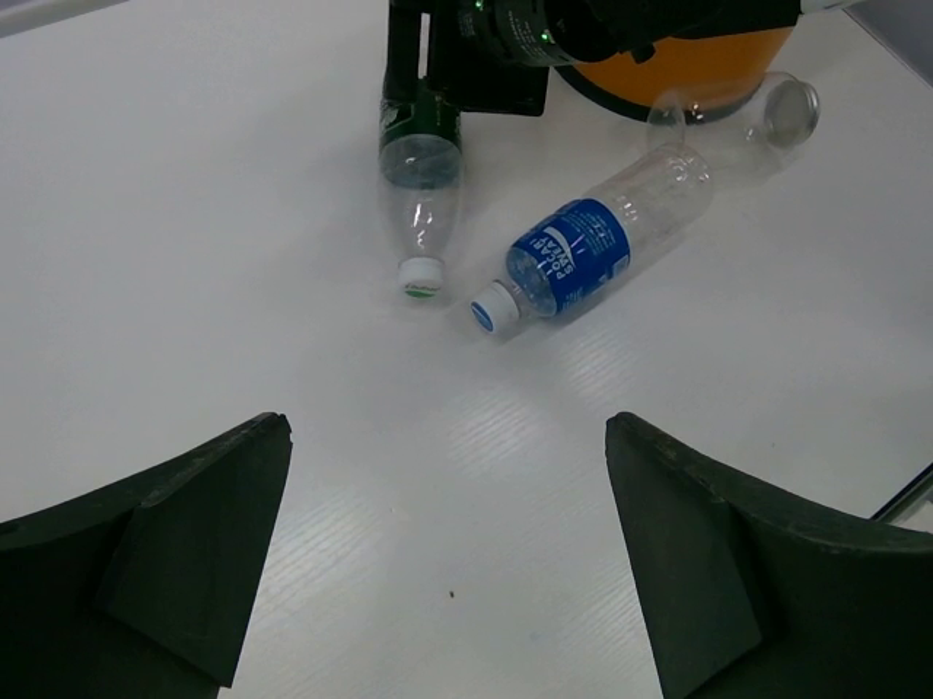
the blue-labelled bottle at pixel (594, 239) depth from viewpoint: 386 mm
grip width for the blue-labelled bottle at pixel (594, 239): 61 mm
